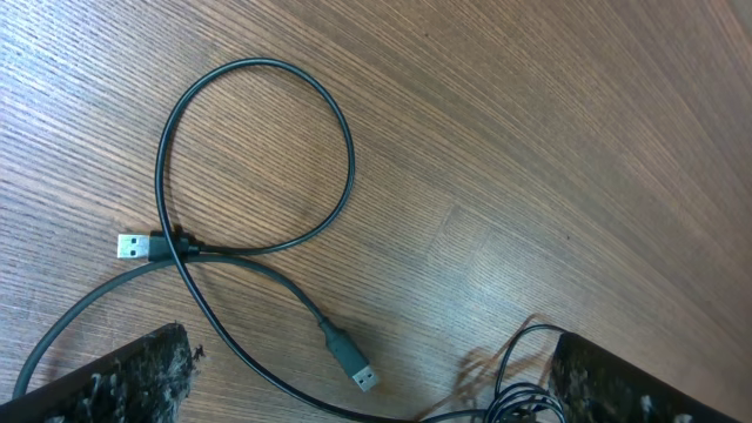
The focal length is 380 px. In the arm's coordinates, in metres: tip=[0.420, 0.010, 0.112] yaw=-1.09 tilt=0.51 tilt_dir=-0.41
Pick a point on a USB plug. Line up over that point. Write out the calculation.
USB plug: pixel (147, 247)
Spot straight below the gripper: (284, 243)
Offset right in the picture ≈ -0.065 m
Offset up in the picture ≈ 0.003 m
Picture right, in the arm's axes = (cos(yaw), sin(yaw)) = (cos(-1.09), sin(-1.09)) = (0.462, -0.887)
Picture up, in the arm's axes = (-sin(yaw), cos(yaw)) = (0.887, 0.462)
Move = offset right × picture right + offset up × picture up = -0.065 × (0.462, -0.887) + 0.003 × (0.887, 0.462) = (-0.027, 0.059) m
New position = tip + move = (0.420, 0.010) + (-0.027, 0.059) = (0.393, 0.069) m
Distance to move = √((-0.027)² + 0.059²) = 0.065 m
Already lined up (within 0.02 m)? 0.065 ≥ 0.02, so no
